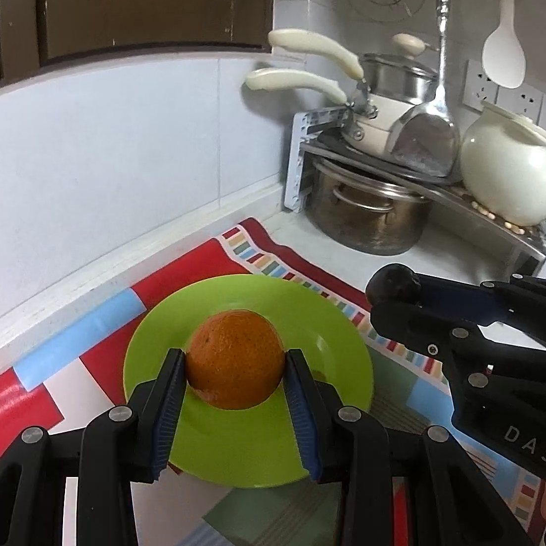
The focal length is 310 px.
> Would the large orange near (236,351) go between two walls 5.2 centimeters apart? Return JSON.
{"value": true}
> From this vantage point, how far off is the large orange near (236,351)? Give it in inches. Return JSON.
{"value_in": 4.1}
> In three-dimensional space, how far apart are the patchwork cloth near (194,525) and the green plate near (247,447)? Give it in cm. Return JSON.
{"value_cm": 7.5}
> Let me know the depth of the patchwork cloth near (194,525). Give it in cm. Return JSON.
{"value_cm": 16.3}
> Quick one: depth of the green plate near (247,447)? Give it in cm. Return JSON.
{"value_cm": 20.5}
